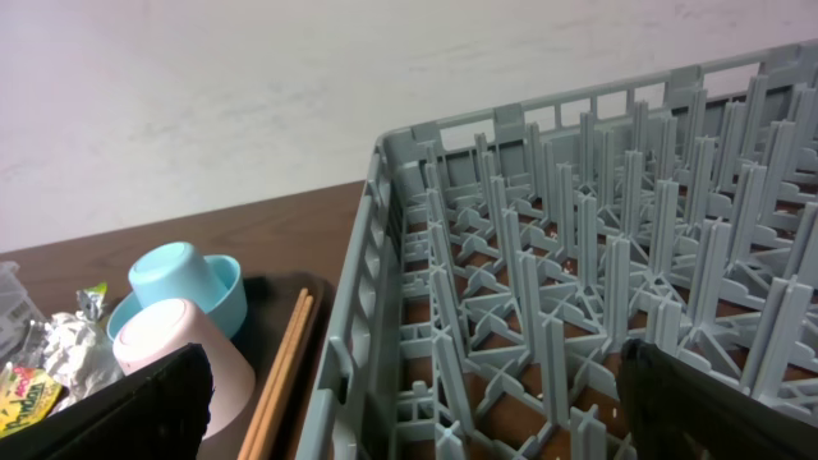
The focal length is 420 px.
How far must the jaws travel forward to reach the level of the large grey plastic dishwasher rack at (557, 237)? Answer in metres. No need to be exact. About 0.27m, forward only.
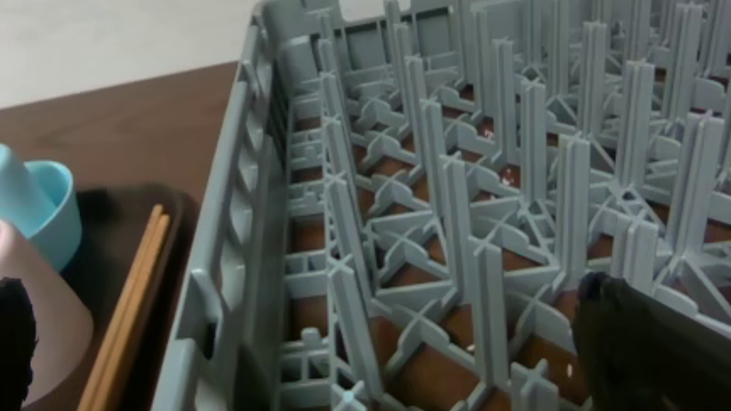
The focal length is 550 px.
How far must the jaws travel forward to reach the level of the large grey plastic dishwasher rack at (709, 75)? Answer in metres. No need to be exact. About 0.30m, forward only.
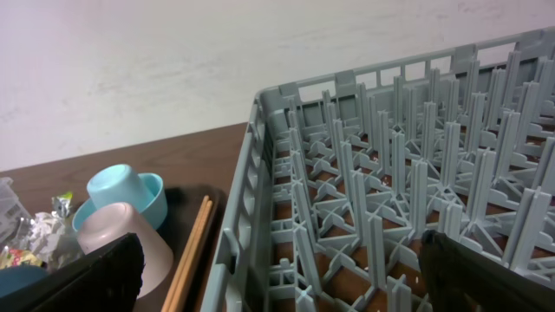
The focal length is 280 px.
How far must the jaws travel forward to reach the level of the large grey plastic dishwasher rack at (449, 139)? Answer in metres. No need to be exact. About 0.20m, forward only.
